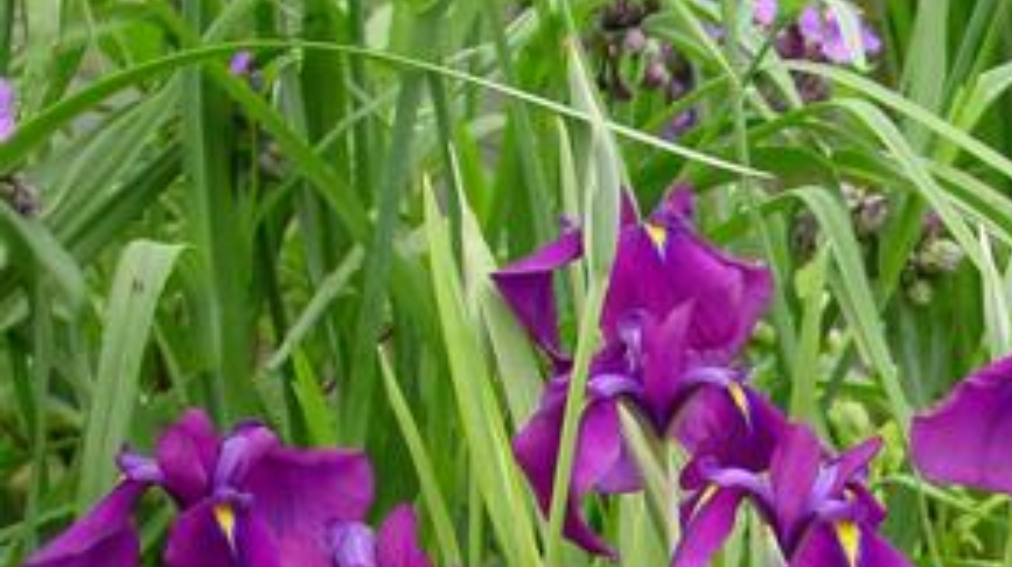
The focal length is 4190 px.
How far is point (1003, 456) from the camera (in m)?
1.563
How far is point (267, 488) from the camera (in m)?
1.542
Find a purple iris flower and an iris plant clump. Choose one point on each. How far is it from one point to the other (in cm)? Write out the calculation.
Purple iris flower: pixel (642, 355), depth ≈ 156.0 cm
Iris plant clump: pixel (831, 523), depth ≈ 150.1 cm
Gap across the image ≈ 9.6 cm
Depth gap = 156.0 - 150.1 = 5.9 cm
Distance = √(gap across the image² + depth gap²) = √(9.6² + 5.9²) = 11.3 cm
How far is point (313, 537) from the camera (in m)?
1.537
